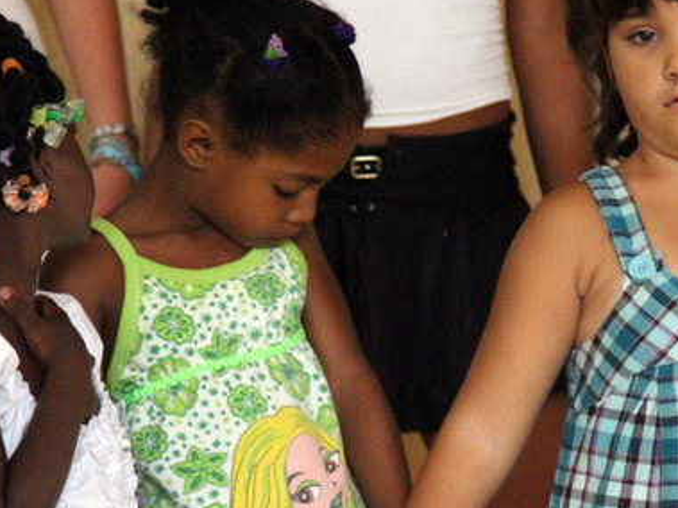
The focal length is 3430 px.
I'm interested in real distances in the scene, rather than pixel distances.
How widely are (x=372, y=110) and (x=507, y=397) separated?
3.49 feet

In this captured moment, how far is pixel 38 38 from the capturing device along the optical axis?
5683 mm

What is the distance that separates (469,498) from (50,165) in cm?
68

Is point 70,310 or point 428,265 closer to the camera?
point 70,310

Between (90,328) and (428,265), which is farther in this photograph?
(428,265)

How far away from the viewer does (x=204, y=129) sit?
4.51 m

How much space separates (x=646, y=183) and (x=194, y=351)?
2.07 feet

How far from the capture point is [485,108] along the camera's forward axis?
5.41 meters

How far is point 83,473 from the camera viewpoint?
13.6ft

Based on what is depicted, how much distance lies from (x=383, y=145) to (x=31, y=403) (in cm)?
129

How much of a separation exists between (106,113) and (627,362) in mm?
1434

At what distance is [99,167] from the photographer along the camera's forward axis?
5.40m

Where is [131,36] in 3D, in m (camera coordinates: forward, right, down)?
(6.92, -0.42, -0.44)

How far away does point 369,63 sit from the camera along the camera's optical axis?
17.5 ft

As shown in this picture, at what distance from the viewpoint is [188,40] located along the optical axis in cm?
462

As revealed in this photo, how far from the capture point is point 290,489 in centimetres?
447

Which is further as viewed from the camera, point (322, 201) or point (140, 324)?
point (322, 201)

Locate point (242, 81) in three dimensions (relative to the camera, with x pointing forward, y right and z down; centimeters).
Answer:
(449, -13, -23)

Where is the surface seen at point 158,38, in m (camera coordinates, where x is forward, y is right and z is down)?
(4.72, -0.25, -0.30)

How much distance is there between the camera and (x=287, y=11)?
457cm

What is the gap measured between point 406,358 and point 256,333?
83cm
